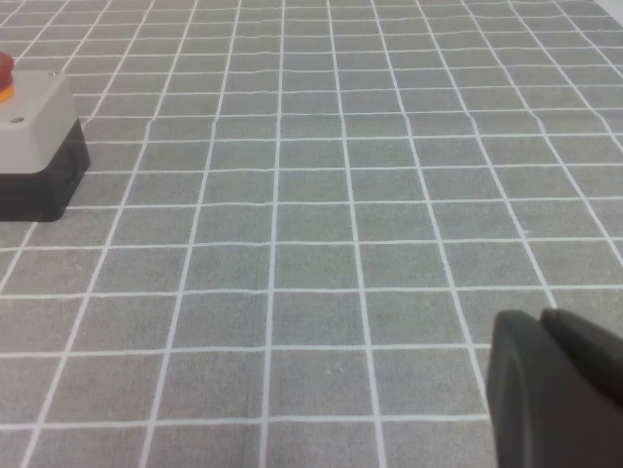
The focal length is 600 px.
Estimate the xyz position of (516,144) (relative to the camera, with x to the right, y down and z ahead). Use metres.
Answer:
(0.143, -0.063, 0.423)

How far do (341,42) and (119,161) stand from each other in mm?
256

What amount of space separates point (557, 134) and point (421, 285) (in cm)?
19.0

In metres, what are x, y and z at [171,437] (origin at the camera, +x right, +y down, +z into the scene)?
(-0.059, 0.086, 0.251)

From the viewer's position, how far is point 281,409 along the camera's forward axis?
260 millimetres

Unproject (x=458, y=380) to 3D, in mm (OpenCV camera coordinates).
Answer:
(66, 66, 270)

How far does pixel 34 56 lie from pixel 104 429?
444 millimetres

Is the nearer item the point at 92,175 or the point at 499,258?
the point at 499,258

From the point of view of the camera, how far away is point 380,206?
1.221ft

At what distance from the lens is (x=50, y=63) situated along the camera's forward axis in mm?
558

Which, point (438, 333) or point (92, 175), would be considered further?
point (92, 175)

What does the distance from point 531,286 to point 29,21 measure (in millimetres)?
589

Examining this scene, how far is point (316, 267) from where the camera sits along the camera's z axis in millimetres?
330

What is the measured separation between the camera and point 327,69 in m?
0.526

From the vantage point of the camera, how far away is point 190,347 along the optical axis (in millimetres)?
288

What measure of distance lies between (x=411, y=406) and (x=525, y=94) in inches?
12.33

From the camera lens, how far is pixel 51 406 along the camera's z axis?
264 mm

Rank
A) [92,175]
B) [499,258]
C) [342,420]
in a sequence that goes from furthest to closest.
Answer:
[92,175] > [499,258] > [342,420]

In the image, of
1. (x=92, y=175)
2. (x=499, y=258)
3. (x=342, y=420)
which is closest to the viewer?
(x=342, y=420)

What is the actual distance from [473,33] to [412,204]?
0.282m

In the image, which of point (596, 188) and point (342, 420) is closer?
point (342, 420)

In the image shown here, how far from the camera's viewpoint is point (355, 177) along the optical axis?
0.398 meters

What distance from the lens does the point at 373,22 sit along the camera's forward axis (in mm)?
603
